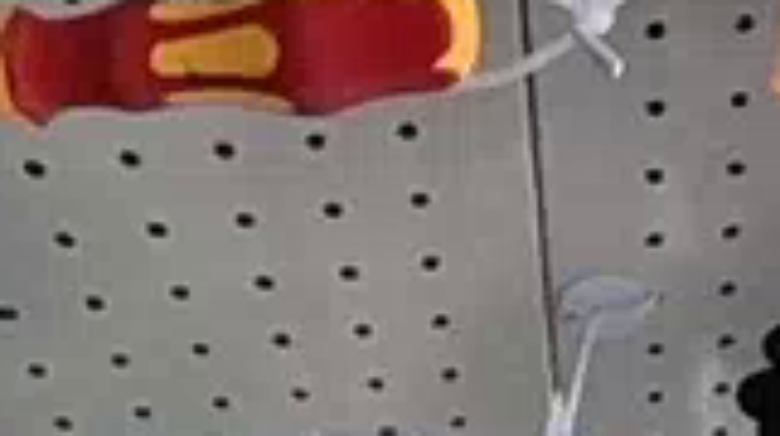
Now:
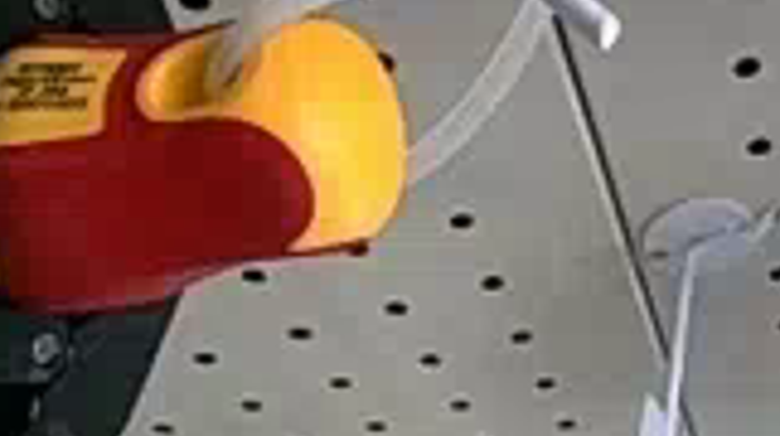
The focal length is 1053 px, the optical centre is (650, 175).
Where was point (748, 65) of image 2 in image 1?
[655, 174]
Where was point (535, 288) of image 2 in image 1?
[470, 331]
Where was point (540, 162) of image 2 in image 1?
[498, 224]
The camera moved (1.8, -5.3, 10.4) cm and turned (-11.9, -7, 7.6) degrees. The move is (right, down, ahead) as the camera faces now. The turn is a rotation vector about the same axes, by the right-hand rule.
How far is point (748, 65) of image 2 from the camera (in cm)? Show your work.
Match in image 1: (655, 174)
Lens distortion: small
Without the rotation = (655, 174) rotated by (11.9, 7, -7.6) degrees = (771, -58)
Shift in y = -58 − 65 = -123 px
Pixels from centre = -58 − 175 = -233 px
Depth = (focal length × move down − pixels from centre × move ahead) ÷ shift = (1053 × (-5.3) − (-233) × 10.4) ÷ (-123) = (-5580.9 − (-2423.2)) ÷ (-123) = -3157.7 ÷ (-123) = 25.7 cm
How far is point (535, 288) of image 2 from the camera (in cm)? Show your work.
Match in image 1: (470, 331)
Lens distortion: small
Without the rotation = (470, 331) rotated by (11.9, 7, -7.6) degrees = (609, 124)
Shift in y = 124 − 288 = -164 px
Pixels from centre = 124 − 175 = -51 px
Depth = (focal length × move down − pixels from centre × move ahead) ÷ shift = (1053 × (-5.3) − (-51) × 10.4) ÷ (-164) = (-5580.9 − (-530.4)) ÷ (-164) = -5050.5 ÷ (-164) = 30.8 cm
